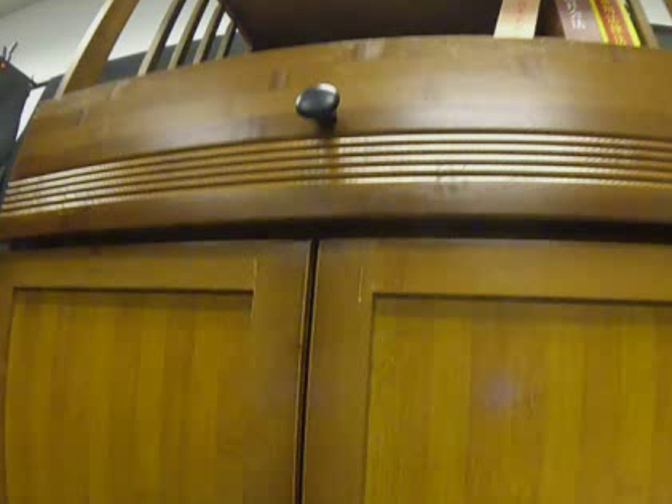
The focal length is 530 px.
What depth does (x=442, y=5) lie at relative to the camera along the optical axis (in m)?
0.753

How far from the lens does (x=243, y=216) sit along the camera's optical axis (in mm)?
315

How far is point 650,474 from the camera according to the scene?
20.7 centimetres

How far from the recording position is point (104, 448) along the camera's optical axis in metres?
0.299

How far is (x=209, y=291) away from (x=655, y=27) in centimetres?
119.1

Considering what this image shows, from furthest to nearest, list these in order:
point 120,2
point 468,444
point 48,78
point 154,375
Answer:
point 48,78 → point 120,2 → point 154,375 → point 468,444

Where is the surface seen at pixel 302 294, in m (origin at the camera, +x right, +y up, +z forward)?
(-0.020, -0.028, 0.298)

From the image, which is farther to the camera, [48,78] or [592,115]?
[48,78]

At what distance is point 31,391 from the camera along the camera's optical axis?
0.328 m

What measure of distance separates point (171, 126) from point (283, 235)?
0.141 meters

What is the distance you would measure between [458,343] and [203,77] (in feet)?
0.978

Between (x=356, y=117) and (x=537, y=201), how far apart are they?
131 millimetres

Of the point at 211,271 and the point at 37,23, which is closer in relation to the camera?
the point at 211,271

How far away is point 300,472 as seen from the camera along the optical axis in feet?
0.873

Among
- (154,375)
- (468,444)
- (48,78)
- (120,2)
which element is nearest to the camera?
(468,444)

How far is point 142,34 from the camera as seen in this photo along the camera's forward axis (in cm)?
128.1

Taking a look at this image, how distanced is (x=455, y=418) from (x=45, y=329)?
30.2 centimetres

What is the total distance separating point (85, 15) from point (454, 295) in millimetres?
1716

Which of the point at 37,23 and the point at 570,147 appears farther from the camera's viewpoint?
the point at 37,23

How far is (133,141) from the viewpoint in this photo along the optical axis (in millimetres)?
367

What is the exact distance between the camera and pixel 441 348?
0.868 ft

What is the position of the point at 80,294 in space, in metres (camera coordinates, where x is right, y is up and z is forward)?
(-0.188, -0.029, 0.341)

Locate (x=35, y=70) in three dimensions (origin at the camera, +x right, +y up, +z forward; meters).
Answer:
(-0.945, 0.679, 1.317)
